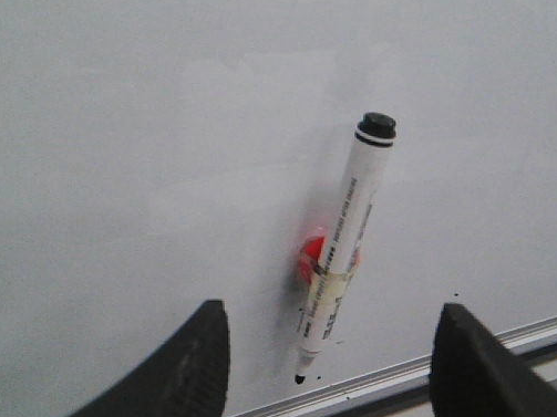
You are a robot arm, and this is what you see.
the marker physical width ... 0.014 meters
3D dist the marker located at x=334, y=270 to the whiteboard located at x=176, y=90 ... 0.094 meters
